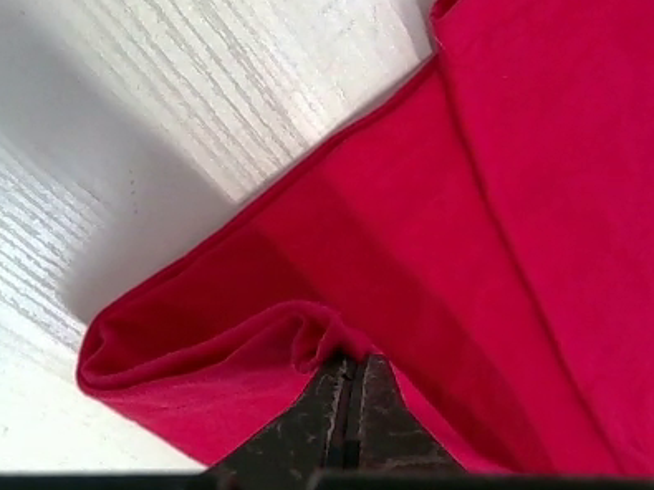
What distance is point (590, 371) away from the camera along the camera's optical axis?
1.020 feet

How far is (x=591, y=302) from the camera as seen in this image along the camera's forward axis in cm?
28.6

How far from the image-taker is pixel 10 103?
163 mm

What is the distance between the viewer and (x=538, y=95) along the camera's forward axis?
22.0cm

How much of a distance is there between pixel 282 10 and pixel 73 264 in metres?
0.089

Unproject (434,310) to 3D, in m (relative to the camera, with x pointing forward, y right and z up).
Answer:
(0.250, 0.042, -0.026)

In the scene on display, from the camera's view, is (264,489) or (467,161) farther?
(467,161)

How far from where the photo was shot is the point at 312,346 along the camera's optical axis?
158mm

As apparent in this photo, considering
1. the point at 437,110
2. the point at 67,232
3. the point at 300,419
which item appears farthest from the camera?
the point at 437,110

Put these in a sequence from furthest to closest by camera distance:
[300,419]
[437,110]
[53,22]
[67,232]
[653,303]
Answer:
[653,303], [437,110], [67,232], [53,22], [300,419]

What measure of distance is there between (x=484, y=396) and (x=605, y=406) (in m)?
0.091

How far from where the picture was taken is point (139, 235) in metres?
0.191

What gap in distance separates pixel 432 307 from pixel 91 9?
5.99 inches

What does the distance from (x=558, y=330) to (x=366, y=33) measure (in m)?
0.166

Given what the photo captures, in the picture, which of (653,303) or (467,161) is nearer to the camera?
(467,161)

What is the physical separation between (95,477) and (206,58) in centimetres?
15.4

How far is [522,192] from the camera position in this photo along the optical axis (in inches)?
9.41

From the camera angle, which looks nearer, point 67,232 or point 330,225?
point 67,232

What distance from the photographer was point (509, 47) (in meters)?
0.206

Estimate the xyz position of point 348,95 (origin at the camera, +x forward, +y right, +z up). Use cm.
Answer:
(19.7, 0.7, 4.4)

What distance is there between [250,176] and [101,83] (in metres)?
0.047

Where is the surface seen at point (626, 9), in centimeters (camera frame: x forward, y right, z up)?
(21.7, 10.1, 8.0)

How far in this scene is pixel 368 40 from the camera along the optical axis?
0.191 meters
